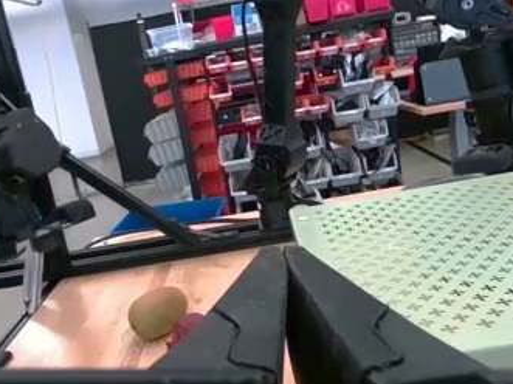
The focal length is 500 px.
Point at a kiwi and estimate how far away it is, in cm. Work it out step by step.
Pixel: (157, 310)
Edge pixels: (136, 333), (179, 290)
Apparent span = √((179 − 136)² + (333 − 290)²) = 61 px
True span ≈ 6.7 cm
Depth = focal length × true span / apparent span = 500 × 6.7 / 61 = 54.9 cm
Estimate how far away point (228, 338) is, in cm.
6.5
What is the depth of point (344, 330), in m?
0.07
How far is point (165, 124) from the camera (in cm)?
281.4
